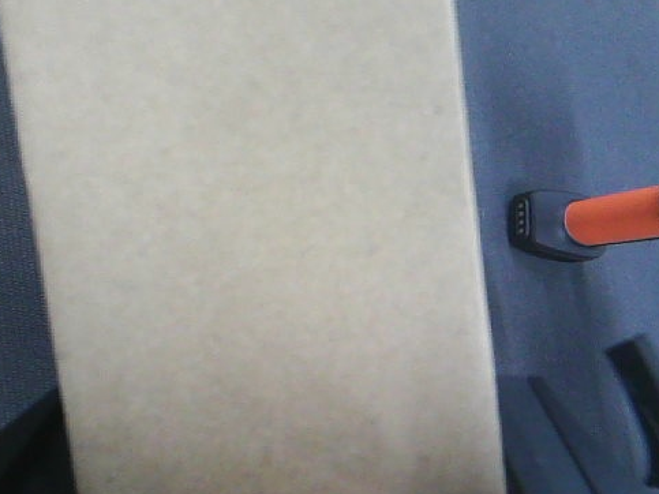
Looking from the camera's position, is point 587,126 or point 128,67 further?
point 587,126

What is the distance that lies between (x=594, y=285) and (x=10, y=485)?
526 millimetres

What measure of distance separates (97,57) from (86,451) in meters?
0.042

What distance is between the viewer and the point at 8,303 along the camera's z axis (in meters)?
0.282

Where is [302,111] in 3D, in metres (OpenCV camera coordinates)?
(-0.003, -0.015, 0.072)

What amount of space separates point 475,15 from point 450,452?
0.463m

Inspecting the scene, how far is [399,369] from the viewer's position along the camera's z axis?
0.073m

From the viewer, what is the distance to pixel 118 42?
0.069m

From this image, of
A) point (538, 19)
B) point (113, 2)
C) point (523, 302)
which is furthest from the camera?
point (538, 19)

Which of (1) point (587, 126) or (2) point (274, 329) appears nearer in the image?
(2) point (274, 329)

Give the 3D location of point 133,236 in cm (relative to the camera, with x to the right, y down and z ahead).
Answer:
(-2.1, -0.1, 7.1)

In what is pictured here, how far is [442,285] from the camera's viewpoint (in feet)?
0.244

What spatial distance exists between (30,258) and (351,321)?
0.254m

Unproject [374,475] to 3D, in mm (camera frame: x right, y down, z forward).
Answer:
(5, 24, 73)

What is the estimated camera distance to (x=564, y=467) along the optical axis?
0.077 metres

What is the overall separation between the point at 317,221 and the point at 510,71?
47.1cm

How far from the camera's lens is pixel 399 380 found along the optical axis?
2.89 inches

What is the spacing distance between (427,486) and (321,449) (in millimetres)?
12

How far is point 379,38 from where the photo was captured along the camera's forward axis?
2.87 inches

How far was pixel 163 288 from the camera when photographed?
71 millimetres

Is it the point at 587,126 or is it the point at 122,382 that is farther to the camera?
the point at 587,126

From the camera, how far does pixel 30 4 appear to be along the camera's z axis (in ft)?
0.225

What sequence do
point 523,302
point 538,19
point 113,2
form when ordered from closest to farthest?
point 113,2 → point 523,302 → point 538,19
